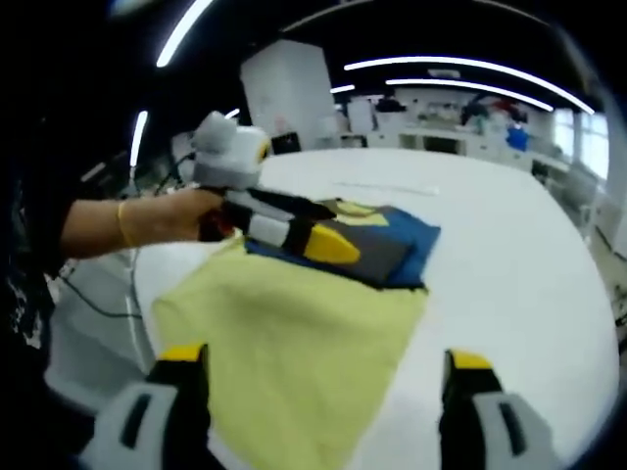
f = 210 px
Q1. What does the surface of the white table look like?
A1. It looks smooth and plain white.

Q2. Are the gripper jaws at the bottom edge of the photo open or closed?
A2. Open

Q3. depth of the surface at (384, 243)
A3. 29.0 centimetres

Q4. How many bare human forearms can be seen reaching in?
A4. One

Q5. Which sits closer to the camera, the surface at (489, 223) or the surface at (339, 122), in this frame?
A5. The surface at (489, 223)

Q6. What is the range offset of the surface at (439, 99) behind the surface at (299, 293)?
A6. 361.1 centimetres

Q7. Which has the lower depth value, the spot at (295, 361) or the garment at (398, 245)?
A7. The spot at (295, 361)

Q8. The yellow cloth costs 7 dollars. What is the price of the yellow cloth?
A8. 7 dollars

